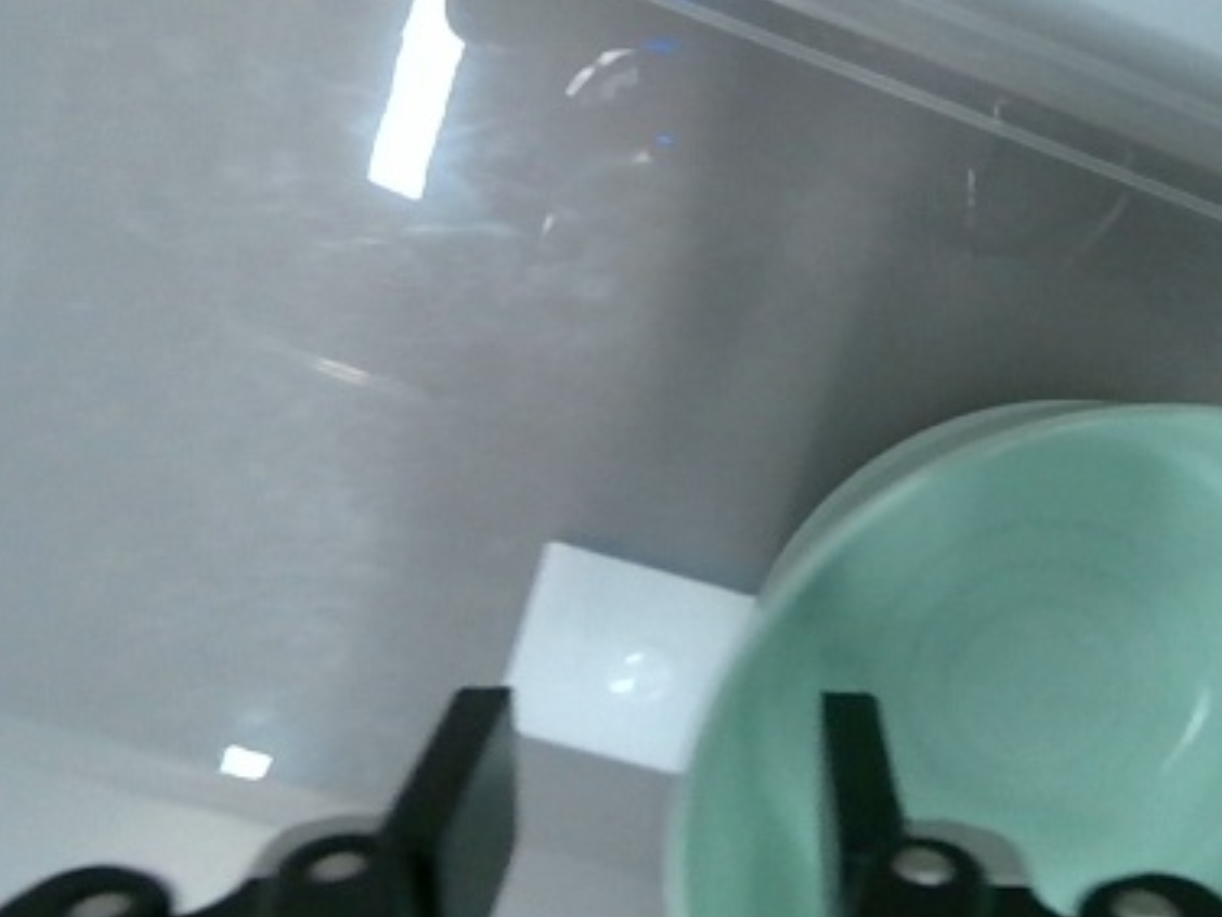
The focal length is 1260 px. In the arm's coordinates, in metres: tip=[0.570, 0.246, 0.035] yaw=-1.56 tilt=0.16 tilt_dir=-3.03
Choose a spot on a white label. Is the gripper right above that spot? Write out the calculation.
White label: at (622, 661)
Spot straight below the gripper: (677, 594)
Offset right in the image ≈ -0.010 m
Offset up in the image ≈ -0.012 m
Image right, in the arm's axes = (cos(yaw), sin(yaw)) = (cos(-1.56), sin(-1.56)) = (0.011, -1.000)
Image up, in the arm's axes = (-sin(yaw), cos(yaw)) = (1.000, 0.011)
Move = offset right × image right + offset up × image up = -0.010 × (0.011, -1.000) + (-0.012) × (1.000, 0.011) = (-0.012, 0.010) m
Goal = tip + move = (0.570, 0.246) + (-0.012, 0.010) = (0.558, 0.256) m
Length of the move = √((-0.012)² + 0.010²) = 0.016 m
Lined up (within 0.02 m)? 0.016 < 0.02, so yes
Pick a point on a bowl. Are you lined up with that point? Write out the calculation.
Bowl: at (1158, 697)
Spot straight below the gripper: (677, 594)
Offset right in the image ≈ 0.083 m
Offset up in the image ≈ -0.025 m
Image right, in the arm's axes = (cos(yaw), sin(yaw)) = (cos(-1.56), sin(-1.56)) = (0.011, -1.000)
Image up, in the arm's axes = (-sin(yaw), cos(yaw)) = (1.000, 0.011)
Move = offset right × image right + offset up × image up = 0.083 × (0.011, -1.000) + (-0.025) × (1.000, 0.011) = (-0.024, -0.083) m
Goal = tip + move = (0.570, 0.246) + (-0.024, -0.083) = (0.546, 0.163) m
Length of the move = √((-0.024)² + (-0.083)²) = 0.086 m
Lined up (within 0.02 m)? 0.086 ≥ 0.02, so no
